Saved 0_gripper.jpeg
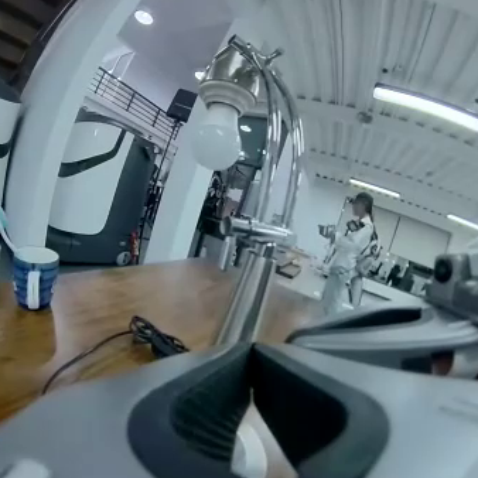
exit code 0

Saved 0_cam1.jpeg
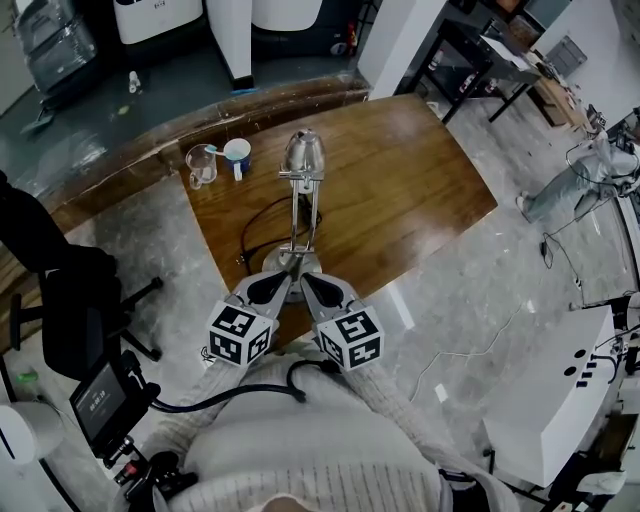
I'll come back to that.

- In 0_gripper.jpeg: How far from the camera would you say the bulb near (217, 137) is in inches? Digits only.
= 7
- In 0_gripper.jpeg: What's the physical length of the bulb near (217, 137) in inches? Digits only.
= 2
